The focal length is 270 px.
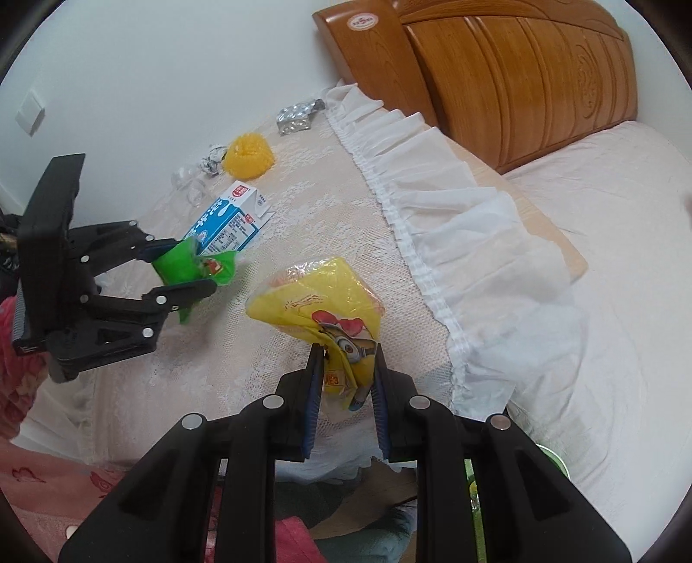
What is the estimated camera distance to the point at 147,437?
0.201 meters

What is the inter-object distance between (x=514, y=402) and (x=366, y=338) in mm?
464

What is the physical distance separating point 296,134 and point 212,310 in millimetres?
313

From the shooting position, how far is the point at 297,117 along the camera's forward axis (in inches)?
14.68

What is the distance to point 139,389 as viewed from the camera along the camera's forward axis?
239mm

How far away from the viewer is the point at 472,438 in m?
0.066

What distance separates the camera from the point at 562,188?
484 millimetres

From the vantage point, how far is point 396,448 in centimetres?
6.5

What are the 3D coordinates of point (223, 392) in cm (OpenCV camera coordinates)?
(-10.2, 8.9, 19.5)

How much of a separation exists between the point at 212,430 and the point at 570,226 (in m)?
0.694

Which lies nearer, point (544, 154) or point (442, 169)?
point (442, 169)

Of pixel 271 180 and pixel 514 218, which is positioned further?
pixel 271 180

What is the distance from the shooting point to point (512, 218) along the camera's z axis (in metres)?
0.158

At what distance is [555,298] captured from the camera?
13.0cm

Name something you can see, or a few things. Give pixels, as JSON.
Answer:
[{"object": "pink sheet", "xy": [606, 260]}, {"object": "wooden headboard", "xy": [519, 78]}]

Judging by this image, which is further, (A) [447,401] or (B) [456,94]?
(B) [456,94]

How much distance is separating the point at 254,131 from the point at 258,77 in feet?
0.412

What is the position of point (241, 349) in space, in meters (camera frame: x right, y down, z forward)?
(-0.088, 0.054, 0.209)
